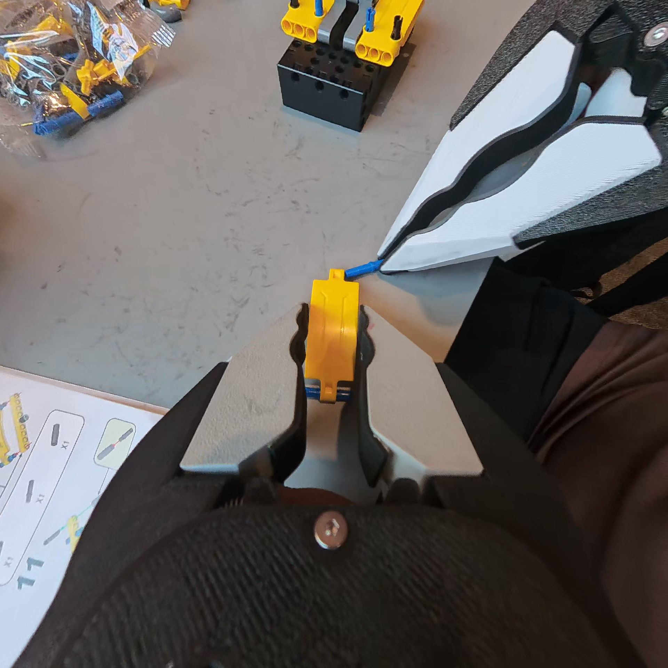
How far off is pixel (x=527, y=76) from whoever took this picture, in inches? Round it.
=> 4 in
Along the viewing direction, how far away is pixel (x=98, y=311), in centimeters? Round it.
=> 15 cm
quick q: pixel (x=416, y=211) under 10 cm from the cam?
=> Nope
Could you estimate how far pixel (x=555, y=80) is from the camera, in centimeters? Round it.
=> 10 cm
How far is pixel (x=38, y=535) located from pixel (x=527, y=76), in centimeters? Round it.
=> 28 cm
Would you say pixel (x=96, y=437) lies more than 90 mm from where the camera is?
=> Yep
